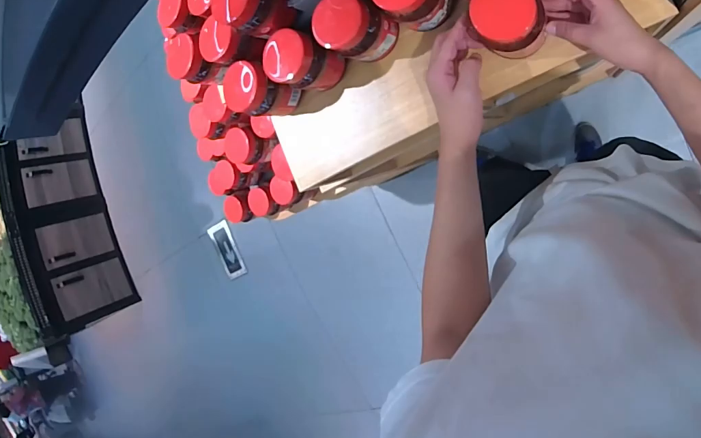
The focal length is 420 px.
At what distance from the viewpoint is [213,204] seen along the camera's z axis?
2208 millimetres

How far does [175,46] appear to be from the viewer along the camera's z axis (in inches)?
23.48

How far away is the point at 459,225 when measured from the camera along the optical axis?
472mm

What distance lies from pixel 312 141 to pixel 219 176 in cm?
48.3

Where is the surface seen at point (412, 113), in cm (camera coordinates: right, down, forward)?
(8.4, -14.6, 56.6)

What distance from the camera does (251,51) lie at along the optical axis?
551 mm

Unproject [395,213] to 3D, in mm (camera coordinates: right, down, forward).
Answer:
(188, -22, 1739)

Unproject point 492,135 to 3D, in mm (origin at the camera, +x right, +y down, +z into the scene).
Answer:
(508, -302, 1430)

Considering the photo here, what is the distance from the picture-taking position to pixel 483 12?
377 millimetres

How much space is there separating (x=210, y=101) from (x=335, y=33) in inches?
15.16

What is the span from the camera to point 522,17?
359 millimetres

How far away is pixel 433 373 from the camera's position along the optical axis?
1.313ft

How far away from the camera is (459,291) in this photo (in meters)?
0.46

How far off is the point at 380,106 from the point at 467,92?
165 mm

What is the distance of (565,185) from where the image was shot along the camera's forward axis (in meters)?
0.50
